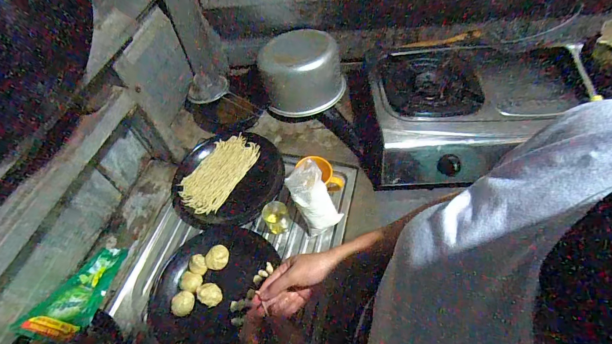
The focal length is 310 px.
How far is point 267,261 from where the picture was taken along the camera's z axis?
0.618m

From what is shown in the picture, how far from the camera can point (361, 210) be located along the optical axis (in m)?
0.711

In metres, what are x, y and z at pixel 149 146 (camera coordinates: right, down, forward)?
(-0.374, -0.061, 0.747)

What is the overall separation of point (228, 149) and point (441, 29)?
547 millimetres

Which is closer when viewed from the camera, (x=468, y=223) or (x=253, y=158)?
(x=468, y=223)

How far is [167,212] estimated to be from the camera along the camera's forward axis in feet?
2.282

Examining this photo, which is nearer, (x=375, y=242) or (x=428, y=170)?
(x=375, y=242)

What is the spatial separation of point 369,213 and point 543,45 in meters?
0.512

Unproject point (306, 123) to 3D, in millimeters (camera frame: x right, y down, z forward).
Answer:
(2, -129, 822)

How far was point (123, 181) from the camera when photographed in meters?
0.697

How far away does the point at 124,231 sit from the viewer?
2.225 ft

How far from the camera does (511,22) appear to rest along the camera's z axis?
1.923ft

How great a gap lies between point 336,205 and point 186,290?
0.353 meters

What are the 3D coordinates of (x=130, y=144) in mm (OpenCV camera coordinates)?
(-399, -63, 708)

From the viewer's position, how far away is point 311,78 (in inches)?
30.02

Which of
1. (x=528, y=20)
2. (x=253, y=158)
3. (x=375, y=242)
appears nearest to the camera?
(x=375, y=242)

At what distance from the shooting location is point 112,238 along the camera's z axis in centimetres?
67.2

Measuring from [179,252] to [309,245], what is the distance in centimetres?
26.5

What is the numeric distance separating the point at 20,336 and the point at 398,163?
754 mm

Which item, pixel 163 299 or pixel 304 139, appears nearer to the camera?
pixel 163 299

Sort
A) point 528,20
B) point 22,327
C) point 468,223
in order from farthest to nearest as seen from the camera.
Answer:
point 528,20
point 22,327
point 468,223

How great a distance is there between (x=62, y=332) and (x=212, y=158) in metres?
0.433

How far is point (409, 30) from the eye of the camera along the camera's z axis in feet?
2.092
